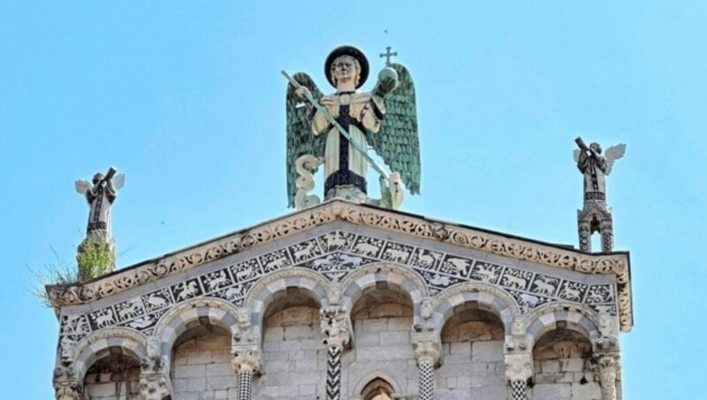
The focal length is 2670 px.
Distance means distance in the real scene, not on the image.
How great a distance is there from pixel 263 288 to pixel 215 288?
0.47m

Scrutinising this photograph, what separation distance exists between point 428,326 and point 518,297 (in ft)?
2.92

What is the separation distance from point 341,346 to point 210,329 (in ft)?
4.32

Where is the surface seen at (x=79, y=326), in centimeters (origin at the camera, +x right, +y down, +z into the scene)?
(-259, 120, 2519)

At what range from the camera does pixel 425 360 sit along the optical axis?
24594mm

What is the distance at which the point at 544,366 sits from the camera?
81.2ft

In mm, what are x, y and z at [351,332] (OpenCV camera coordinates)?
(-21, 1237, 24969)

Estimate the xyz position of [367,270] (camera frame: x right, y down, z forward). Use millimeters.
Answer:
(129, 663, 25172)

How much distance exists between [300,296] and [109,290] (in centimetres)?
183

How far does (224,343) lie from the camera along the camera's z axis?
997 inches

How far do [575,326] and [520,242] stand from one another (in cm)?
102

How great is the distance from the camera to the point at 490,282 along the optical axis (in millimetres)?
24969

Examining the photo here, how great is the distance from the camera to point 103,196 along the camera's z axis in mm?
26250

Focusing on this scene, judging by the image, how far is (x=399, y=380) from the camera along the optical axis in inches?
976

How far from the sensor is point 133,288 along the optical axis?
25.4m

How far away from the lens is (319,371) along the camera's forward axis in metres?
24.9

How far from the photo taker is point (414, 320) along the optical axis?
24875 millimetres

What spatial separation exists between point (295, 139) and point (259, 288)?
9.16ft
